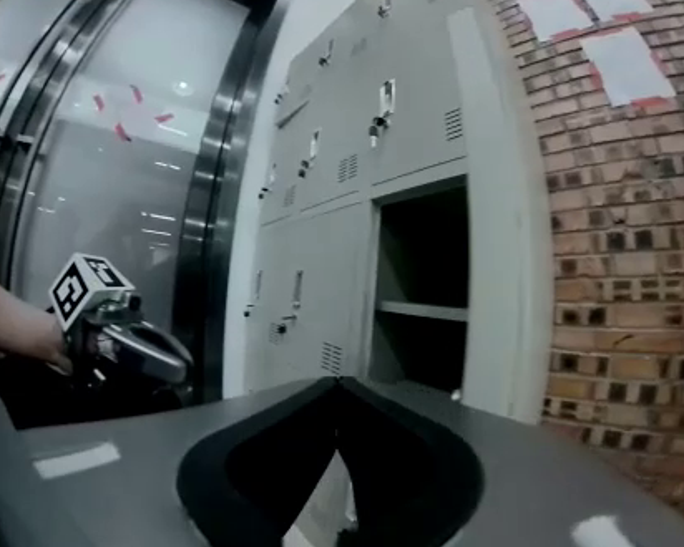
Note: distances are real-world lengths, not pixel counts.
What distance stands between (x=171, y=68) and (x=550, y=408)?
1.85 meters

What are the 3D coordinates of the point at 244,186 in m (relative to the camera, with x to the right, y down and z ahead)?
(-0.386, -0.344, 0.926)

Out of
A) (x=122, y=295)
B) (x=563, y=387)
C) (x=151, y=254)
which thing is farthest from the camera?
(x=151, y=254)

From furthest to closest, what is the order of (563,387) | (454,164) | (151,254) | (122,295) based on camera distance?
(151,254) → (563,387) → (454,164) → (122,295)

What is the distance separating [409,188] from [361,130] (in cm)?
24.3

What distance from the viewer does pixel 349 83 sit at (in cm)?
62.9

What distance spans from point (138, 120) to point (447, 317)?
125.2 centimetres

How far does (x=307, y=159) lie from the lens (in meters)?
0.73

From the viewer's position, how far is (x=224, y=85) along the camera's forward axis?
923mm

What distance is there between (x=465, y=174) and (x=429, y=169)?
0.07m

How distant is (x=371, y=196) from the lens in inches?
20.36

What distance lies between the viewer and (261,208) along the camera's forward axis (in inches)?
37.28

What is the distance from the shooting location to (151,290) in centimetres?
81.1

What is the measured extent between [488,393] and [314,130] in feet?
2.67

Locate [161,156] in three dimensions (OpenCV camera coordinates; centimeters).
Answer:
(-71.4, -45.7, 81.2)

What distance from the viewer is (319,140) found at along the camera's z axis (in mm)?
703

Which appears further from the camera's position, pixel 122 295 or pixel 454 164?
pixel 454 164

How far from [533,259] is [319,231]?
47.9cm

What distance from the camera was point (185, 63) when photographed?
81.5cm

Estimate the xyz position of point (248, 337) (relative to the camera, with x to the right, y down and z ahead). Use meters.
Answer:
(-0.349, 0.239, 0.891)

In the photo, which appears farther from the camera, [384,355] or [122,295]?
[384,355]

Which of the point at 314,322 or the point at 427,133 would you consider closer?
the point at 427,133

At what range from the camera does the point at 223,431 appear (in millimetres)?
60
